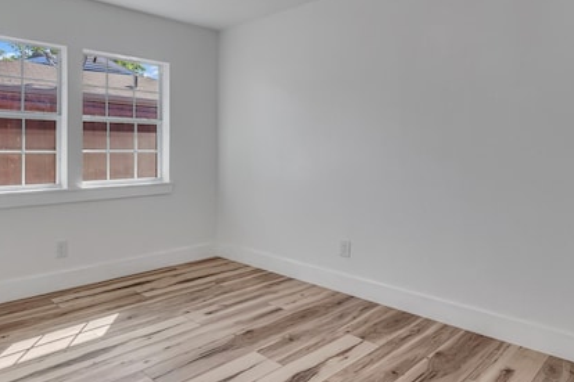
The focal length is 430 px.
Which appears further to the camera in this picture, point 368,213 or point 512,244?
point 368,213

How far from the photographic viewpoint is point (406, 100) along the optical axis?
3284 millimetres

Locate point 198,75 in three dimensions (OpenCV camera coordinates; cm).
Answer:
(-94, -123, 441)

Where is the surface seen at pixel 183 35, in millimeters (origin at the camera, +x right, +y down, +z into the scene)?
(-1065, -1604, 4215)

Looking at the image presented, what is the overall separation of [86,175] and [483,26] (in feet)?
10.7

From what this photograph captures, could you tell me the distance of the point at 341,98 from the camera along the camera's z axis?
3644mm

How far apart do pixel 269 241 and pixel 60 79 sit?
242 cm

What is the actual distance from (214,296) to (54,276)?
1.33m

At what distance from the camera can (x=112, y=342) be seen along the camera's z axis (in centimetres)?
263

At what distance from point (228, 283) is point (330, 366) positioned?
1.56 m

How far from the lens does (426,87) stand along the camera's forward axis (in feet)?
10.4

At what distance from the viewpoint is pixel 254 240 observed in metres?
4.41

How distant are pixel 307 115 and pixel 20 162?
8.05ft

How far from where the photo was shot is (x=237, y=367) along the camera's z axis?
8.00ft

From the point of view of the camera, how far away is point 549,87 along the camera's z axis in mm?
2703

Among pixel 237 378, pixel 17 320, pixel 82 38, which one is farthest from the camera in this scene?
pixel 82 38

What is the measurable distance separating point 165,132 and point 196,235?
1155 mm

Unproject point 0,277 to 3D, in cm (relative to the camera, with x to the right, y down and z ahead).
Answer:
(-220, 67, 312)

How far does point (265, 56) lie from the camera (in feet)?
13.6

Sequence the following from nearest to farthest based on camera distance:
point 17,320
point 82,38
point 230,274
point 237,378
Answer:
point 237,378 → point 17,320 → point 82,38 → point 230,274

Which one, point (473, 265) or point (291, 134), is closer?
point (473, 265)

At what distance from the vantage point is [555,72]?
105 inches

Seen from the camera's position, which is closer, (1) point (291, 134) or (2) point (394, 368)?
(2) point (394, 368)
